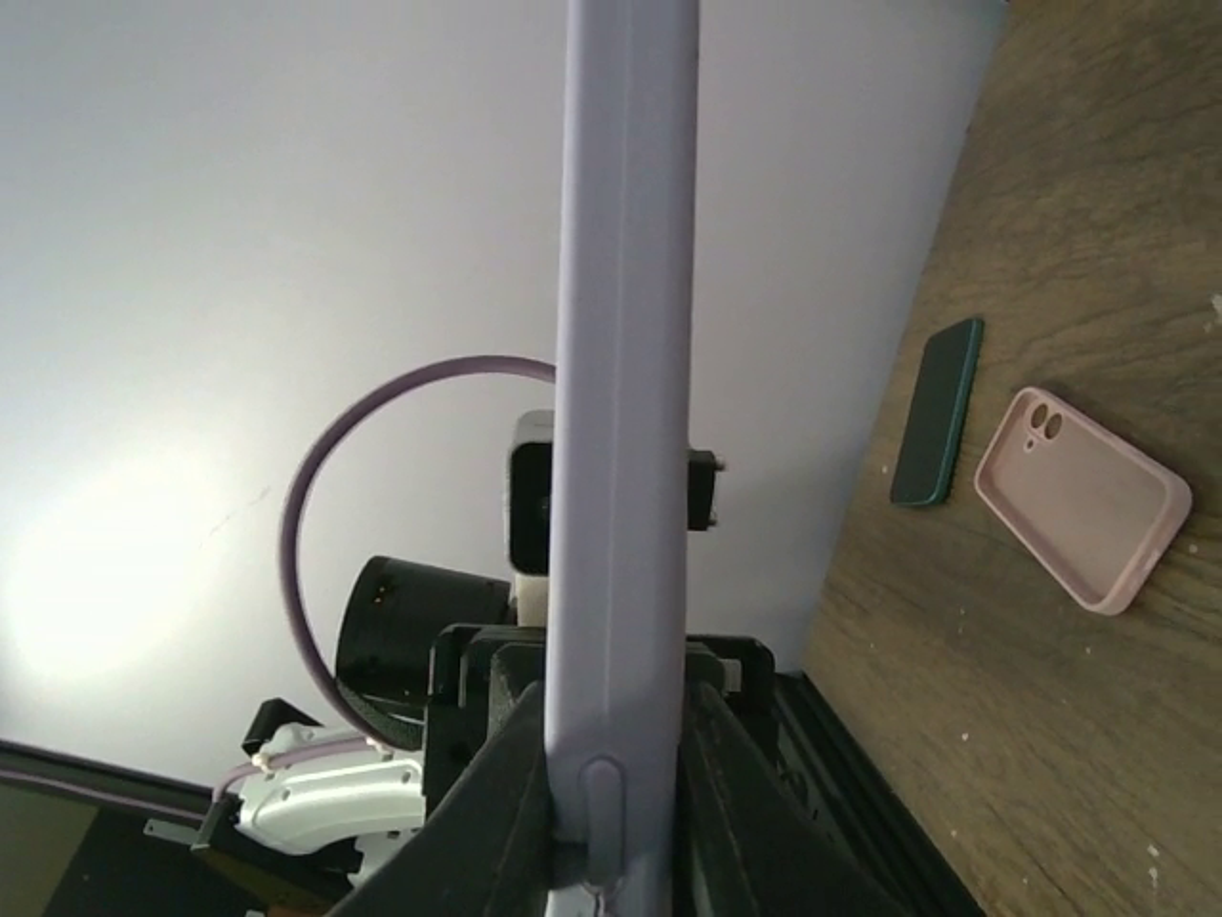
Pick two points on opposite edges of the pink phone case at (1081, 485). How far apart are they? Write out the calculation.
Physical size: about 7.8 cm
Edges: (1035, 556), (1115, 435)
Size in pixels = sqrt((1115 - 1035)^2 + (556 - 435)^2) = 145 px
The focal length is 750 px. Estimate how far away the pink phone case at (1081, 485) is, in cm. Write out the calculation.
Distance = focal length * physical size / size in pixels = 750 * 7.8 / 145 = 40.3 cm
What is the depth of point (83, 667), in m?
0.76
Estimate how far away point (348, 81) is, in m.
0.68
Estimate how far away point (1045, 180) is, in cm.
52.3
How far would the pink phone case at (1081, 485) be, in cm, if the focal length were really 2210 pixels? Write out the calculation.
Distance = focal length * physical size / size in pixels = 2210 * 7.8 / 145 = 118.9 cm
